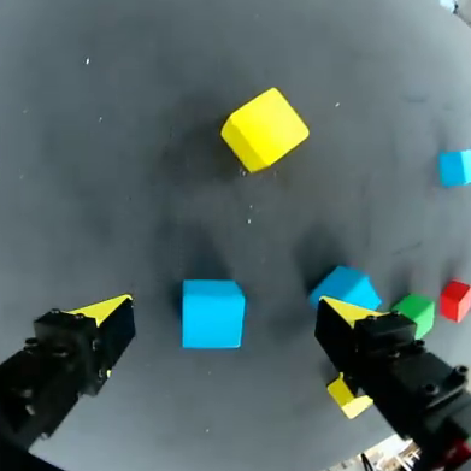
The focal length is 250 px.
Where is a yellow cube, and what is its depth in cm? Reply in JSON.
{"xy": [265, 129], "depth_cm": 11.3}
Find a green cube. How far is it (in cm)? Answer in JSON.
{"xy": [418, 307], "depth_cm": 15.0}
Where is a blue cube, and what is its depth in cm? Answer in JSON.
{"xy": [215, 304], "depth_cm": 11.3}
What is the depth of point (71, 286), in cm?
12.5
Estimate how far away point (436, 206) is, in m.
0.174
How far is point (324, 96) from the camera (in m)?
0.151
